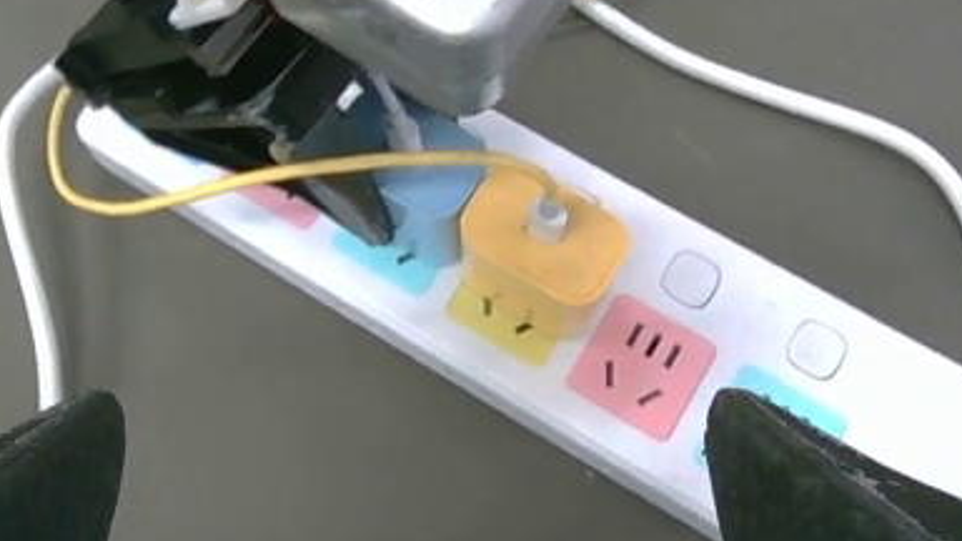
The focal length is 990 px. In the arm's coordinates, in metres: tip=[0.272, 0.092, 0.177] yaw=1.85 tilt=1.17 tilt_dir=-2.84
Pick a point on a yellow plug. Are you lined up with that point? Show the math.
Yellow plug: at (544, 259)
Where the gripper would land, going straight down: (432, 511)
Error right in the image ≈ 0.030 m
Error up in the image ≈ 0.058 m
Image right, in the arm's axes = (cos(yaw), sin(yaw)) = (cos(1.85), sin(1.85)) = (-0.276, 0.961)
Image up, in the arm's axes = (-sin(yaw), cos(yaw)) = (-0.961, -0.276)
Move = error right * image right + error up * image up = 0.030 * (-0.276, 0.961) + 0.058 * (-0.961, -0.276) = (-0.064, 0.013) m
Goal = tip + move = (0.272, 0.092) + (-0.064, 0.013) = (0.208, 0.105) m
Length of the move = sqrt((-0.064)^2 + 0.013^2) = 0.065 m
Lined up (within 0.02 m)? 0.065 >= 0.02, so no
